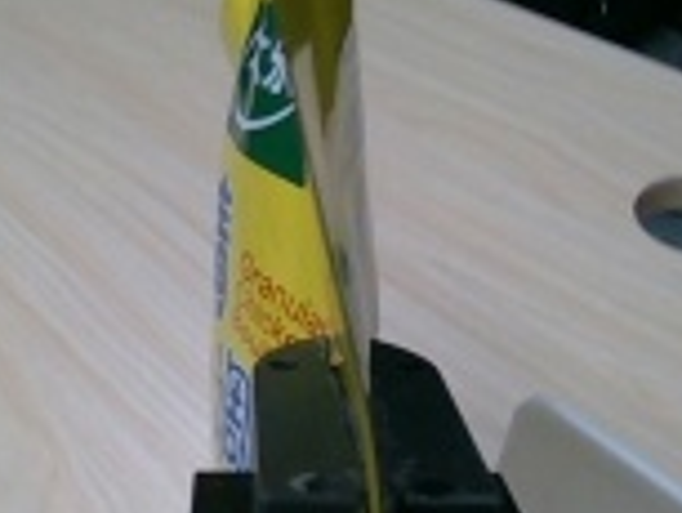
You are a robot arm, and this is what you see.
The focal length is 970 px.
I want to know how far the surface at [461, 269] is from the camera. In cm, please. 40.0 cm
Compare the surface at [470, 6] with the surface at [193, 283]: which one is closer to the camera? The surface at [193, 283]
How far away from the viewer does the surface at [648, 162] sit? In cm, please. 44.4 cm
